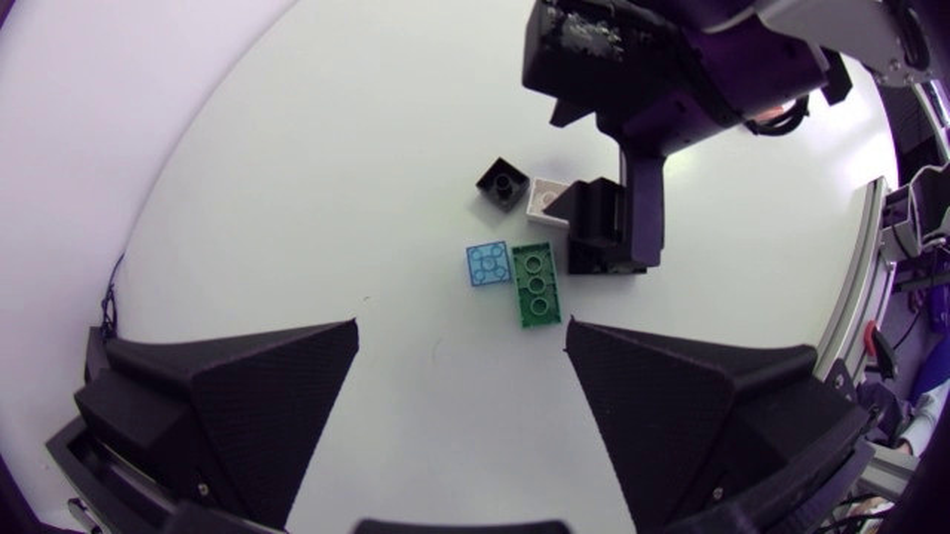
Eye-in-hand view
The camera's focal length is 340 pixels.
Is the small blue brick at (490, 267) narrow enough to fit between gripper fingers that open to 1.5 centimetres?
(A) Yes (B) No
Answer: B
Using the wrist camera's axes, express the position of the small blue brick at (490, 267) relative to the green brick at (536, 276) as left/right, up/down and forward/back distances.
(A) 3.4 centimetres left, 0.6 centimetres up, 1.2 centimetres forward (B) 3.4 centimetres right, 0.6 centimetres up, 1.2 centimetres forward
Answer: A
